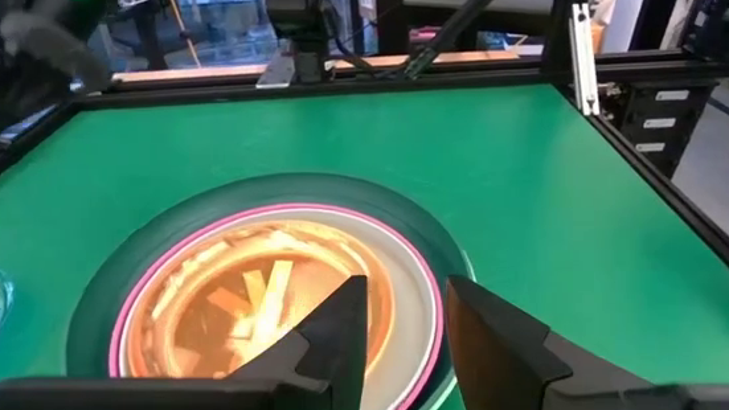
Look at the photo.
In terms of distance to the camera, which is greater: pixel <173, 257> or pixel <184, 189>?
Pixel <184, 189> sits farther back.
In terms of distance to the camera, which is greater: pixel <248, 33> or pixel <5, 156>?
Pixel <248, 33> sits farther back.
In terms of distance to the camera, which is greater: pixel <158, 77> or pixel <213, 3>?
Pixel <213, 3> sits farther back.
